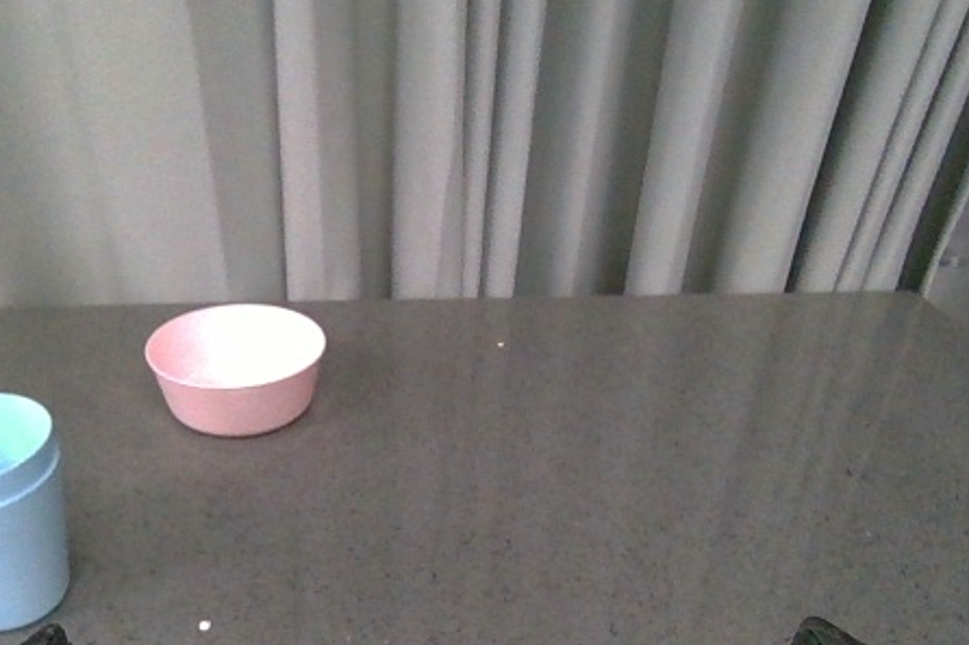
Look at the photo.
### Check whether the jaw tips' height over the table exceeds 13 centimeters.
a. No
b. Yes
b

